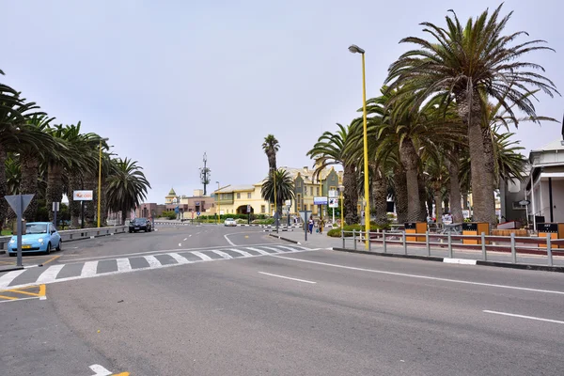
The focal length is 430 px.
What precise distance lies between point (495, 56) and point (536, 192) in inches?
840

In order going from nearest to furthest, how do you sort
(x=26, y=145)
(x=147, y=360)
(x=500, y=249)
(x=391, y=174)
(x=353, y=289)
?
(x=147, y=360) → (x=353, y=289) → (x=500, y=249) → (x=26, y=145) → (x=391, y=174)

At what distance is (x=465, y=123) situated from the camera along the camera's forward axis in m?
24.5

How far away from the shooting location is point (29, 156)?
1412 inches

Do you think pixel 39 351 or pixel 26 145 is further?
pixel 26 145

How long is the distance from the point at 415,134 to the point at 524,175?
1185 inches

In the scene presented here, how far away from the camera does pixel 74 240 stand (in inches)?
1453

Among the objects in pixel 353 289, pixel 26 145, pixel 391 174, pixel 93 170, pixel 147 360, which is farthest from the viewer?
pixel 391 174

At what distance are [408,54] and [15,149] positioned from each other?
30.2m

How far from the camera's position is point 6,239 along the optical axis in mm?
24922

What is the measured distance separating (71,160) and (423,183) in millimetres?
33754

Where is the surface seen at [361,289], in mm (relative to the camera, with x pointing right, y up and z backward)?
(1929, -2454, -10477)

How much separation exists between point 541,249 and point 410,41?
1330cm

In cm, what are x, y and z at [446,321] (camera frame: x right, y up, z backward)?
(271, -219, -712)

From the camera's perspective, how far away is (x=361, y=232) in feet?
74.2

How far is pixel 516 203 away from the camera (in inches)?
2112

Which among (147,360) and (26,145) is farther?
(26,145)

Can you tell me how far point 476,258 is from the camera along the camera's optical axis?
16984mm

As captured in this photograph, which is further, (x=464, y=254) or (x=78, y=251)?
(x=78, y=251)

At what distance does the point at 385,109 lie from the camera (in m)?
28.0

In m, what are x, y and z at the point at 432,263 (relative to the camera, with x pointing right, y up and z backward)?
(5.73, -2.87, -16.38)

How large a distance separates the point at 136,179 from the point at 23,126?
1478 inches

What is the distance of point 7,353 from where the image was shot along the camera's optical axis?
5.72 m
